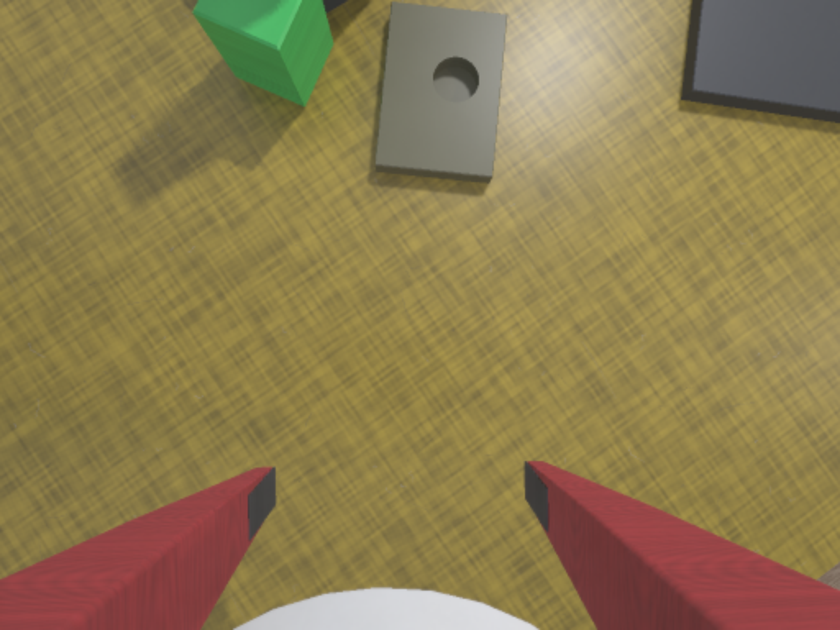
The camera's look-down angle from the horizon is 88°.
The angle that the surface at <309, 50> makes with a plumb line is 0°.
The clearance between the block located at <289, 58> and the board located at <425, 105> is 2.7 cm.
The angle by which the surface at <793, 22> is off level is 0°.
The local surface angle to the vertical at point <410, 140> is 90°.
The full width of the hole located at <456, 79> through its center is 2.3 cm.
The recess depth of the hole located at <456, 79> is 0.8 cm.
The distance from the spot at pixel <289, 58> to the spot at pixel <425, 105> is 6.4 cm.
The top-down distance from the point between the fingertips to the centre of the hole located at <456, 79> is 17.2 cm.
